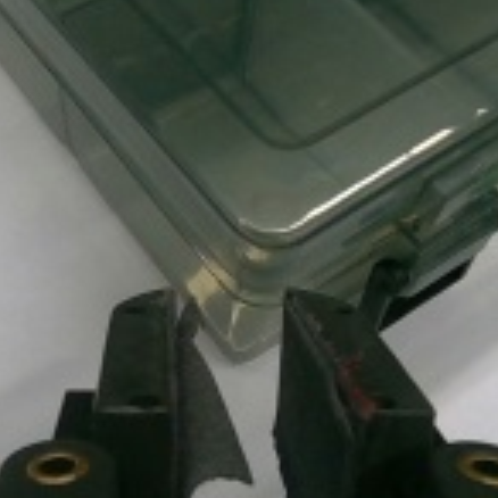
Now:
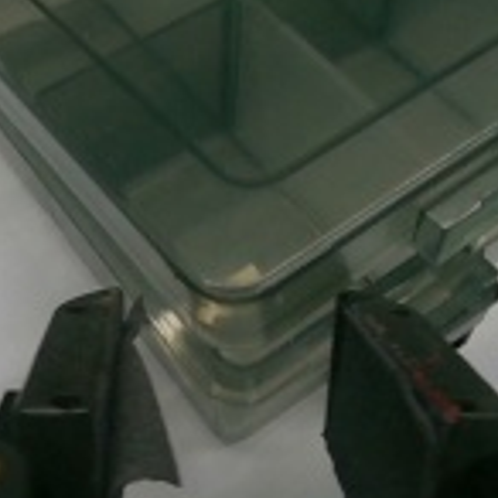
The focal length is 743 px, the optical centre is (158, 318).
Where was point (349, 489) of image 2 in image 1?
on the gripper
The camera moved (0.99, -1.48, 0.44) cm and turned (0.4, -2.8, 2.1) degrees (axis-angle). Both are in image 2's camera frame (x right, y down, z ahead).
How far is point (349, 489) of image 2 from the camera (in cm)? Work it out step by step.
In image 1: it moves with the camera, so can't triangulate
Depth by eye ≈ 9.4 cm
